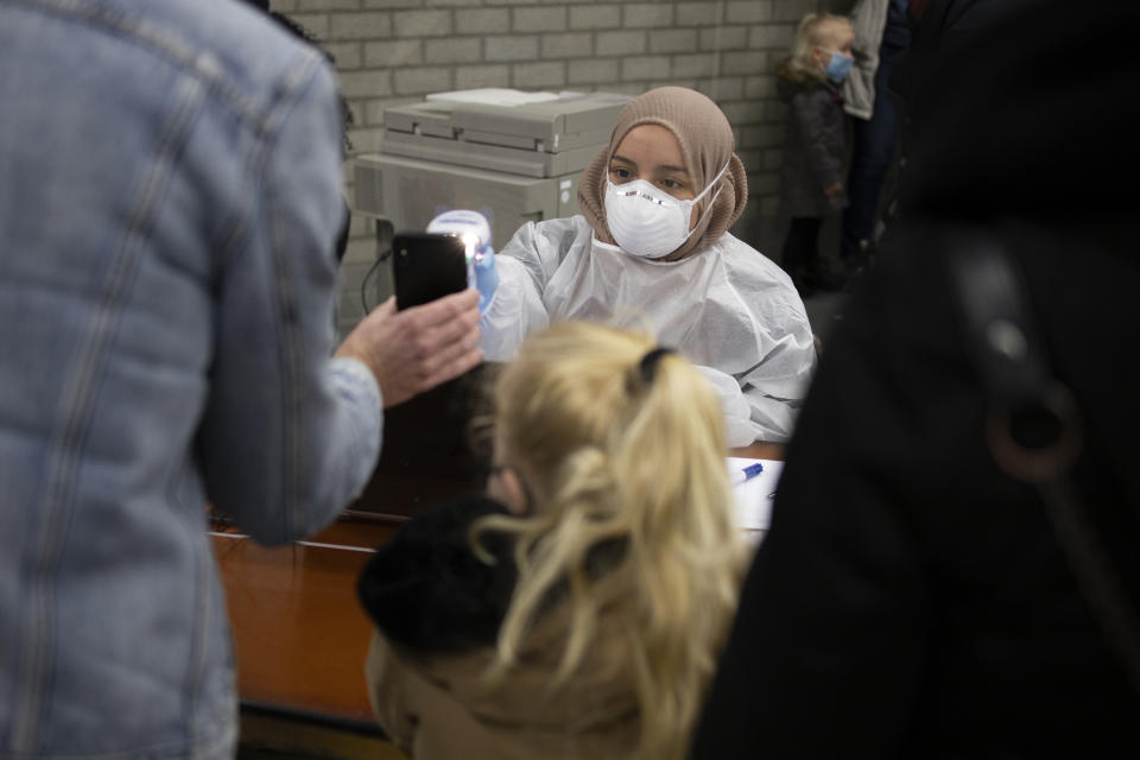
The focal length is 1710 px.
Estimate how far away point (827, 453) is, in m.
1.310
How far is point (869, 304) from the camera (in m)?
1.309
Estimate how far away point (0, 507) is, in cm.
143.8
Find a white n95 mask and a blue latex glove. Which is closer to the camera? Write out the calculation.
White n95 mask: at (651, 216), depth ≈ 260.9 cm
Blue latex glove: at (486, 278), depth ≈ 226.9 cm
Compare the depths: 226.9 < 260.9
Closer: blue latex glove
